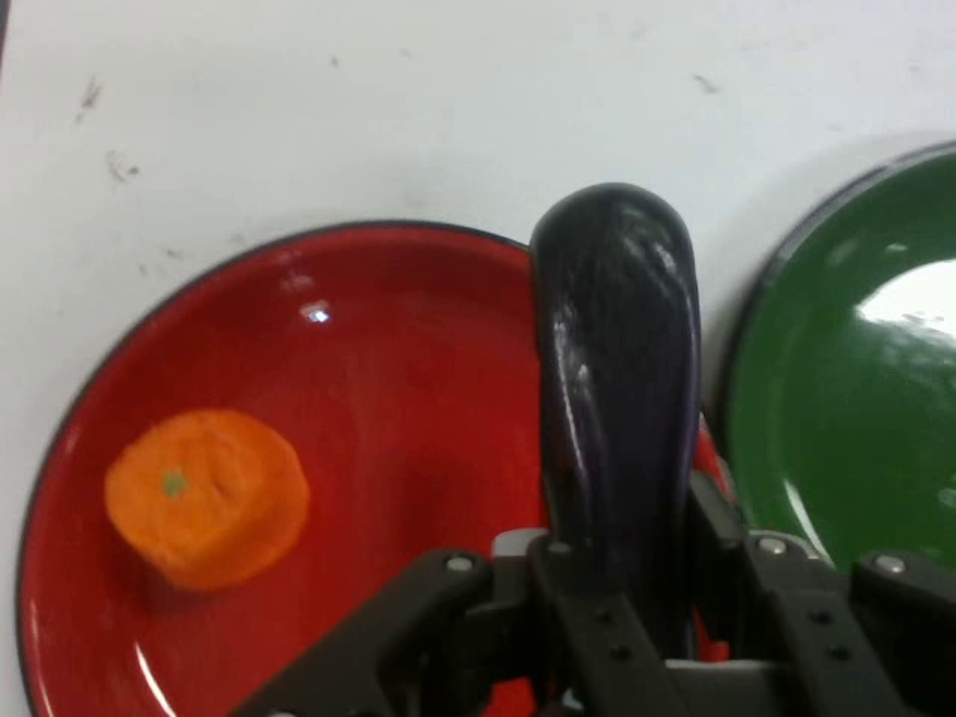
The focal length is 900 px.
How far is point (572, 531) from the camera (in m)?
0.161
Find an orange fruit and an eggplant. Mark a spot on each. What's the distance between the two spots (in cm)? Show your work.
Orange fruit: at (206, 495), depth ≈ 29.9 cm
Eggplant: at (614, 387), depth ≈ 16.5 cm
Gap across the image ≈ 12.1 cm
Depth gap = 29.9 − 16.5 = 13.4 cm
Distance = √(gap across the image² + depth gap²) = √(12.1² + 13.4²) = 18.1 cm
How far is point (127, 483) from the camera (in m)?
0.302
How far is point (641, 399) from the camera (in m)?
0.165
